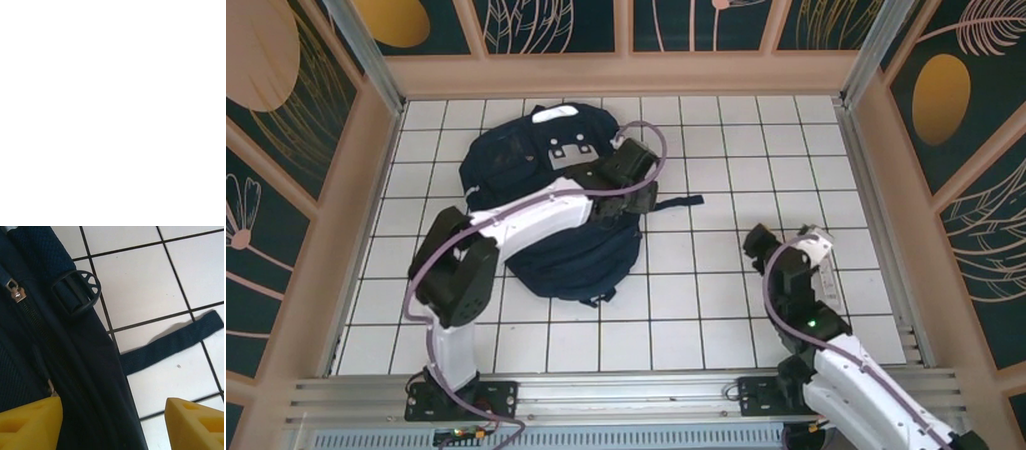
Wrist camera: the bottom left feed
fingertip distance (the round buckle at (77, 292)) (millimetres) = 86
